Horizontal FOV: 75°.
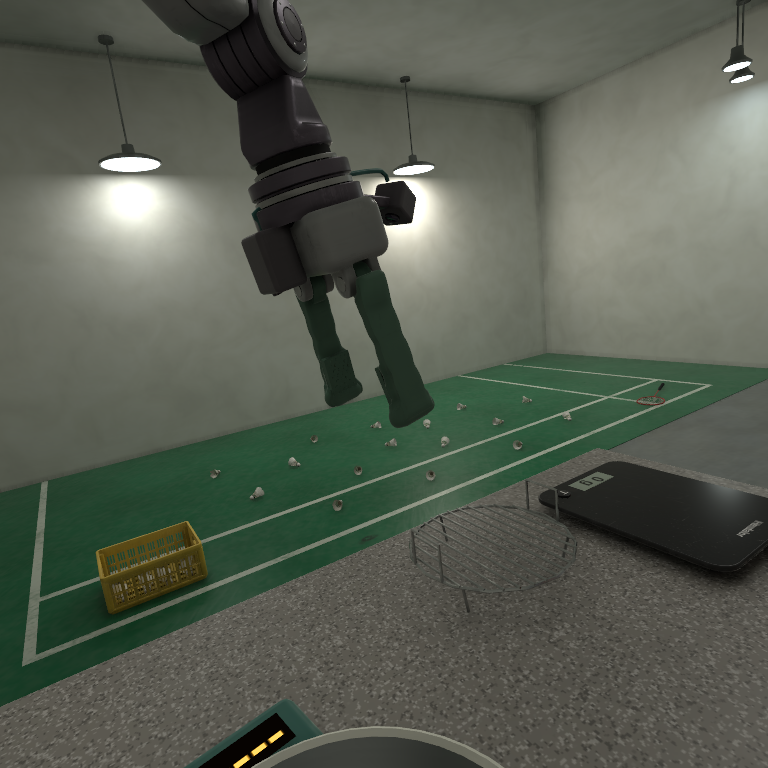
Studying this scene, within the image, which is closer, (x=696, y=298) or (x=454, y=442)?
(x=454, y=442)

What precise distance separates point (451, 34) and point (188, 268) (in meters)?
2.90

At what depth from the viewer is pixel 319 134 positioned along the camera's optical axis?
0.29 metres

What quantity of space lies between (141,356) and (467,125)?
4.27m

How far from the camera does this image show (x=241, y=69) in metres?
0.27

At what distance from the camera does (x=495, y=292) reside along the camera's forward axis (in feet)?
20.31

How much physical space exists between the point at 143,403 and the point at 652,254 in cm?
524.0

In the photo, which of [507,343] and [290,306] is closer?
[290,306]

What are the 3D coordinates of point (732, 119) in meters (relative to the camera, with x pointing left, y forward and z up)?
(-3.138, 4.535, 2.382)

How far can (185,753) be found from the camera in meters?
0.34

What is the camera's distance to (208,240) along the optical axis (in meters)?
4.32

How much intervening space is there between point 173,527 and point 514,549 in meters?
2.27

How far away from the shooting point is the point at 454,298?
5.85 meters

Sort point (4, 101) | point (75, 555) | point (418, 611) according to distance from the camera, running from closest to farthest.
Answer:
1. point (418, 611)
2. point (75, 555)
3. point (4, 101)

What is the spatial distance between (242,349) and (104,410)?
1217 millimetres

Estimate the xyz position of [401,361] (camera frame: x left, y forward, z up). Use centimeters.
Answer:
(-1.0, 30.2, 1.3)

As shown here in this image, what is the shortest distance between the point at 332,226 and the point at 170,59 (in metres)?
4.75

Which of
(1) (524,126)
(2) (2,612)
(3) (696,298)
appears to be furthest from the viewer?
(1) (524,126)

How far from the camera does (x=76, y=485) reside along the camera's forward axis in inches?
145.16

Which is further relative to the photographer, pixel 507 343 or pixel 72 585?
pixel 507 343

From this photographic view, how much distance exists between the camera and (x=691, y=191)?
493.5cm

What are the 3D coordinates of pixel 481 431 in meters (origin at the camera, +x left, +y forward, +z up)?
(-0.743, 3.838, -0.362)

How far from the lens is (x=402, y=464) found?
334.7 centimetres
